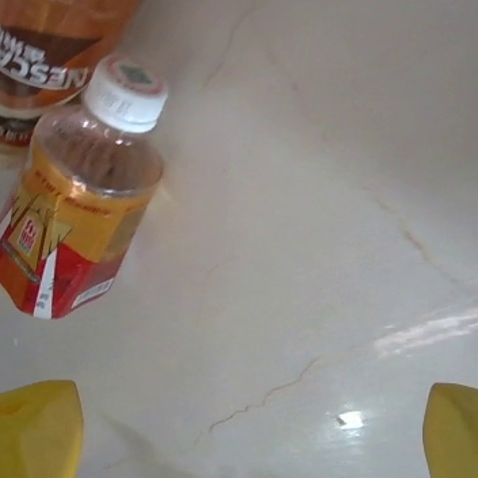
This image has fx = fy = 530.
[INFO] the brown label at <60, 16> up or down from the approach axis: up
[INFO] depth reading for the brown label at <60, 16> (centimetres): 19.2
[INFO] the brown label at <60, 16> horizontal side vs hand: left
